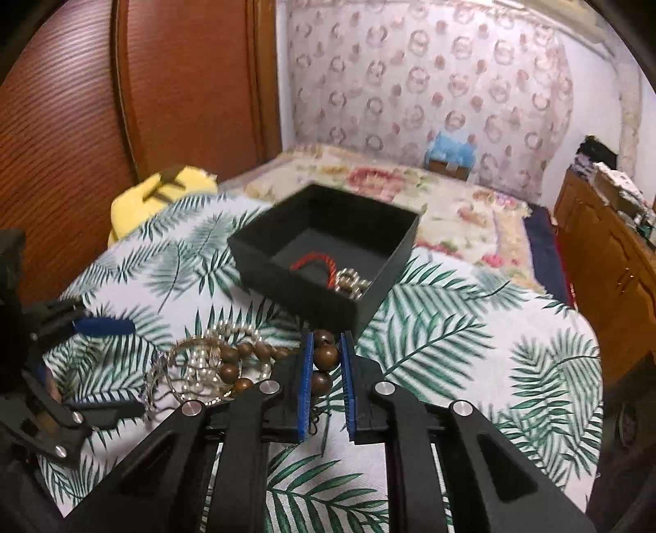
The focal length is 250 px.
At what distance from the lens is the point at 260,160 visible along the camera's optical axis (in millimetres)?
1288

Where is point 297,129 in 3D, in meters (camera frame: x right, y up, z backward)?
(-0.273, 1.361, -2.054)

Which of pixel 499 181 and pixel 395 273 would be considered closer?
pixel 395 273

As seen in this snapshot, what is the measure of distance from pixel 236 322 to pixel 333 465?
143 mm

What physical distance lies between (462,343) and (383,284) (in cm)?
8.7

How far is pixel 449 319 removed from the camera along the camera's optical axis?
20.7cm

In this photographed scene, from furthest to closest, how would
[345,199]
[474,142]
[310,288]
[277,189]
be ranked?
[474,142] → [277,189] → [345,199] → [310,288]

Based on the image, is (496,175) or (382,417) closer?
(382,417)

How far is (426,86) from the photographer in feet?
4.499

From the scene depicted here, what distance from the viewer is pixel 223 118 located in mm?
940

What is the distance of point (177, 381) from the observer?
0.547 feet

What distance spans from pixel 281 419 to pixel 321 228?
249 mm

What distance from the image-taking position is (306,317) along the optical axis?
0.206 m

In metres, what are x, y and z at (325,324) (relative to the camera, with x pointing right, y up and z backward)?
(-0.001, -0.038, -0.194)

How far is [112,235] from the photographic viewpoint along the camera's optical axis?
1.569 feet

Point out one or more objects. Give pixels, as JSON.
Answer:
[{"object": "wooden bead bracelet", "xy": [326, 356]}, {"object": "red cord bracelet", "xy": [313, 263]}]

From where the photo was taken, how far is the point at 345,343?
0.111m

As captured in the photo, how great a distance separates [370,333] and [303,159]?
1230mm
